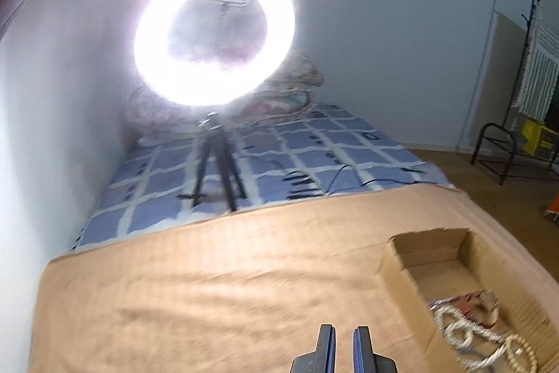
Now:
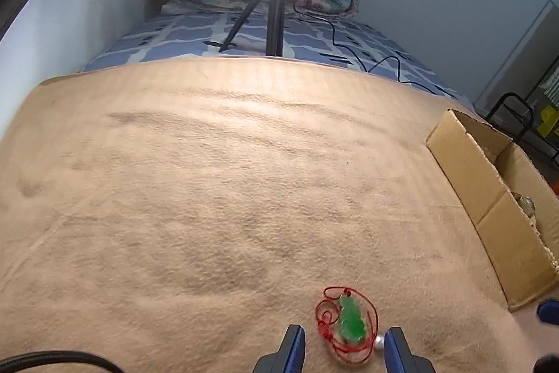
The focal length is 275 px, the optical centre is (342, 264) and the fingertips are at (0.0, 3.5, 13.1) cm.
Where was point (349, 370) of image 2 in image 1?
out of view
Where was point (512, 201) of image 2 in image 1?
[445, 335]
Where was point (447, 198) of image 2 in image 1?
[396, 333]
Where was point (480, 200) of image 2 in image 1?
[422, 334]
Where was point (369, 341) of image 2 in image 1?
out of view
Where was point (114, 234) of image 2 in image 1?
out of view
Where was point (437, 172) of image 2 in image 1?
[389, 304]
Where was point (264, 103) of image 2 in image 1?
[231, 283]
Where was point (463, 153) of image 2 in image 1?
[403, 289]
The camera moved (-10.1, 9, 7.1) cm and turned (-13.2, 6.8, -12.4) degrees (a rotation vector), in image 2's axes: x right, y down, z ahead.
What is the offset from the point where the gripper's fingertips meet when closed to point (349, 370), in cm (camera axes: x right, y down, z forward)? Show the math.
Same point in image 1: out of view, so can't triangulate
Depth by eye ≈ 15.5 cm
Right of the camera ≈ 0.4 cm
Down from the camera ≈ 6.3 cm
From the fingertips = (right, down, depth) - fingertips = (0.4, 6.3, 15.5) - (0.0, 3.5, 13.1) = (0.4, 2.8, 2.4) cm
Between the fingers? no
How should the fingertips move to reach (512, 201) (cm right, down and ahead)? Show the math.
Same point in image 1: (445, 335)
Lens distortion: too large to triangulate
Depth by eye ≈ 21.8 cm
Right of the camera ≈ 16.1 cm
Down from the camera ≈ -5.9 cm
From the fingertips = (right, down, depth) - fingertips = (16.1, -5.9, 21.8) - (0.0, 3.5, 13.1) = (16.1, -9.4, 8.7) cm
Between the fingers? no
